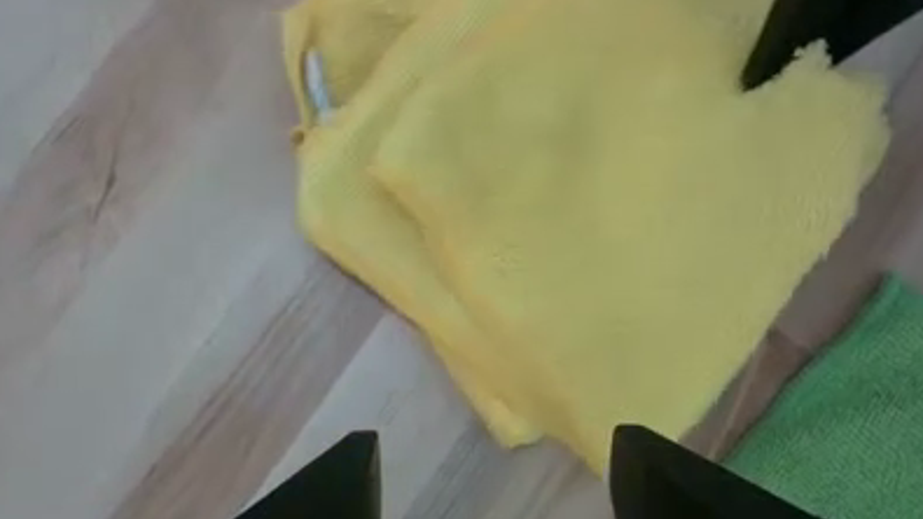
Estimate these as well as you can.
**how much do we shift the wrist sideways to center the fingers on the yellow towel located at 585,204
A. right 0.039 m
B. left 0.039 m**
A

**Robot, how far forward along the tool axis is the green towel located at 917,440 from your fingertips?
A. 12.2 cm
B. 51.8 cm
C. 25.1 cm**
A

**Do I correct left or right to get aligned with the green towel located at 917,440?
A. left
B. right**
B

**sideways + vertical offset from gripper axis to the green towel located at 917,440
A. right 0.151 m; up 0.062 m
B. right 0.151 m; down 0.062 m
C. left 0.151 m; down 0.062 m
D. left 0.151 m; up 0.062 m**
B

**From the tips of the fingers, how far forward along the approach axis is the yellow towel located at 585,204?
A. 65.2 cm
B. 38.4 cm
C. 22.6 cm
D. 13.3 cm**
D

